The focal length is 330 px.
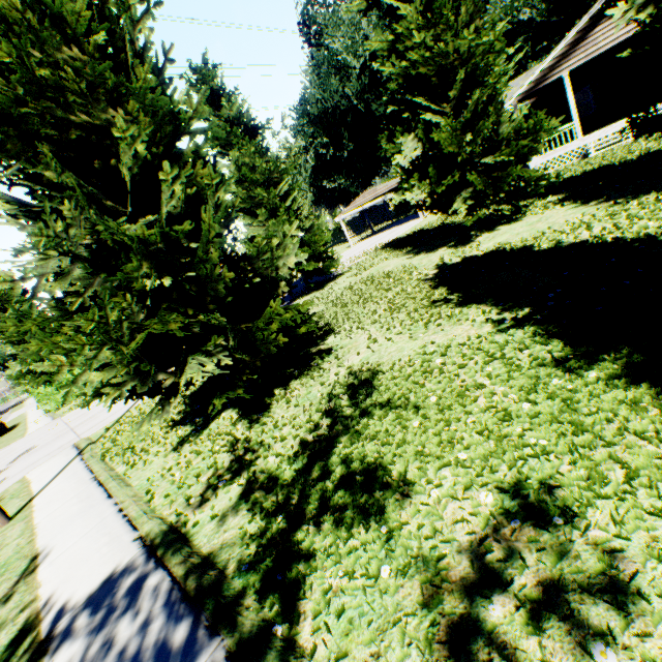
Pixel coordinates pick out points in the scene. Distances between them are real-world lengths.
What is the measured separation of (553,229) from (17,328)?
12.3 m

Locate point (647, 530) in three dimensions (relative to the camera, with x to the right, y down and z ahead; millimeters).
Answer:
(2036, 1283, 2133)

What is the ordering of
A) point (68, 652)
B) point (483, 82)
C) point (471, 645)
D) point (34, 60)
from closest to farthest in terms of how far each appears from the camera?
point (471, 645)
point (68, 652)
point (34, 60)
point (483, 82)

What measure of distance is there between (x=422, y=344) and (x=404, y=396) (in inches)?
62.9

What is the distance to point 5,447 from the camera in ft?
57.6

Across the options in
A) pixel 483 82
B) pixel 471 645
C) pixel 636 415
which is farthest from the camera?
pixel 483 82

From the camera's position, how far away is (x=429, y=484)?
324 cm

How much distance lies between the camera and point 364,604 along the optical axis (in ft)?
8.24

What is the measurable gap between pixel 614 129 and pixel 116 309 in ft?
79.8

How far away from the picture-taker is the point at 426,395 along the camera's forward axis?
4.50 metres

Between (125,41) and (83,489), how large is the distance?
28.3ft

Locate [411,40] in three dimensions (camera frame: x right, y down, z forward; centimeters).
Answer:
(241, -872, 995)

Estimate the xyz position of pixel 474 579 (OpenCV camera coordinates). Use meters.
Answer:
(1.01, 1.75, 2.33)

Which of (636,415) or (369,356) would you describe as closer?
(636,415)

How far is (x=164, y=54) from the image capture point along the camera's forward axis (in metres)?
5.68

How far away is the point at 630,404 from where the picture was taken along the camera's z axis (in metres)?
2.96

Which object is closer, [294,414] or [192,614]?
[192,614]

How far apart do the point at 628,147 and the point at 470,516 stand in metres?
20.1

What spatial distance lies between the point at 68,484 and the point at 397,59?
50.2 feet

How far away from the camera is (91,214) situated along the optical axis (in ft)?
14.8

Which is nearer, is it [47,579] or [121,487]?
[47,579]

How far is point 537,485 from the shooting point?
2.75 meters

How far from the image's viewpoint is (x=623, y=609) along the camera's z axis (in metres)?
1.85
